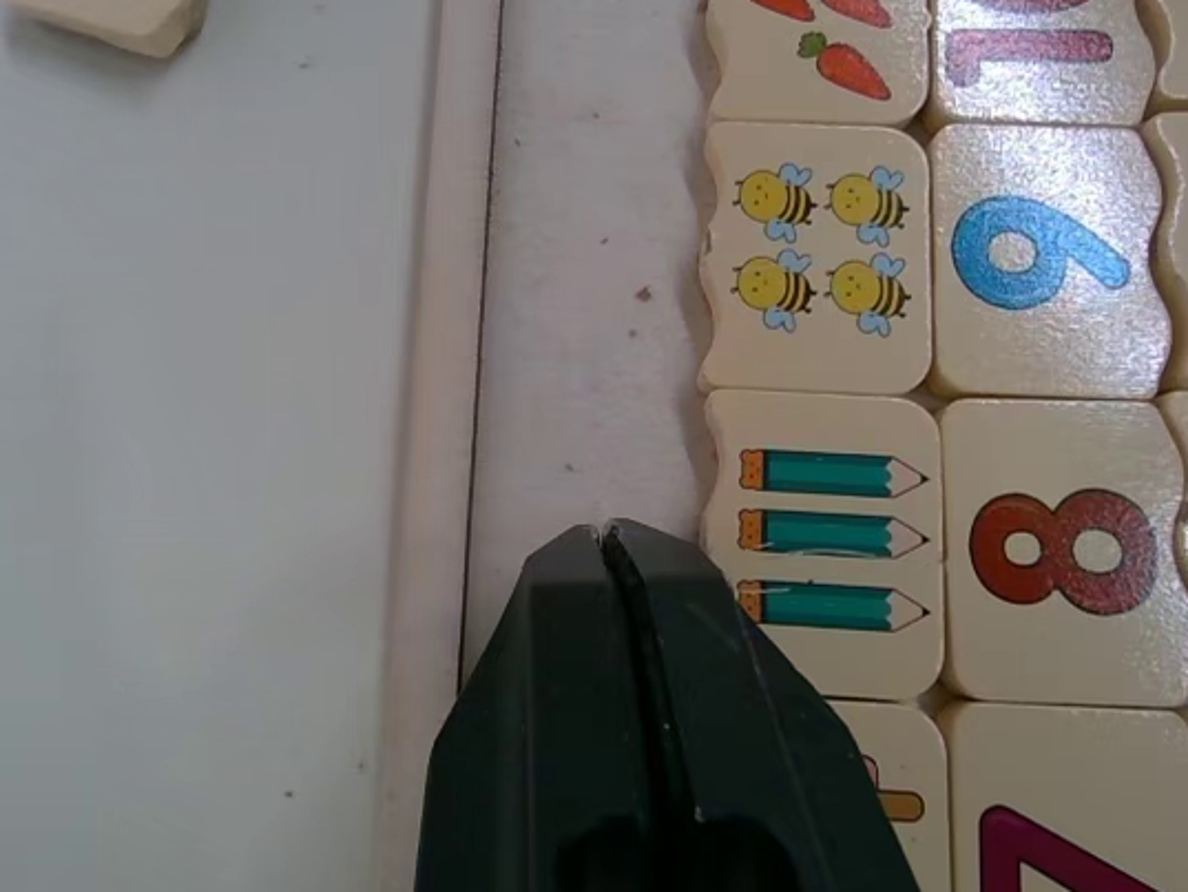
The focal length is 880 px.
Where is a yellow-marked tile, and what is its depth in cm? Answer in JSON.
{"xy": [1069, 605], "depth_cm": 9.9}
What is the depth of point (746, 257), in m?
0.11
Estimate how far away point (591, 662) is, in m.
0.07
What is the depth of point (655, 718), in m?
0.07
